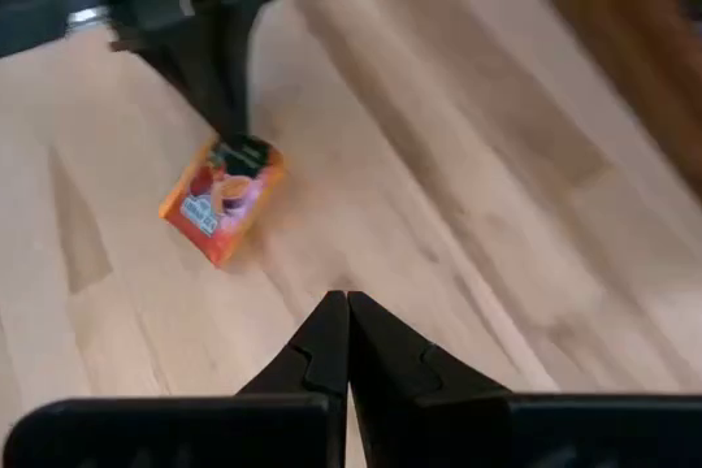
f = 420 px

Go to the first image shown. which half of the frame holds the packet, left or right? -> left
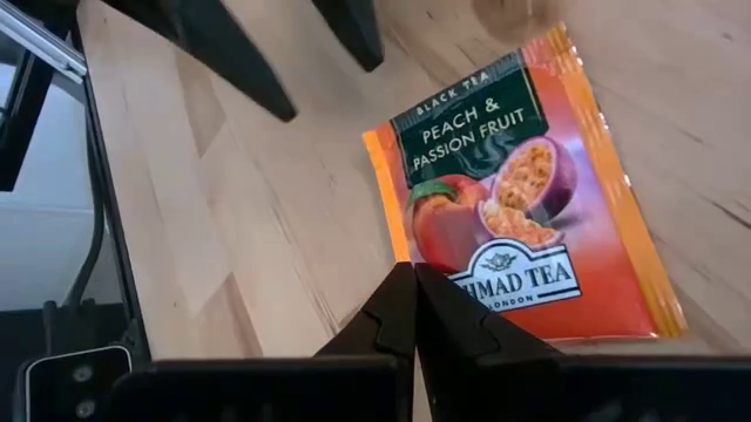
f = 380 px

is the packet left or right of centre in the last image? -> right
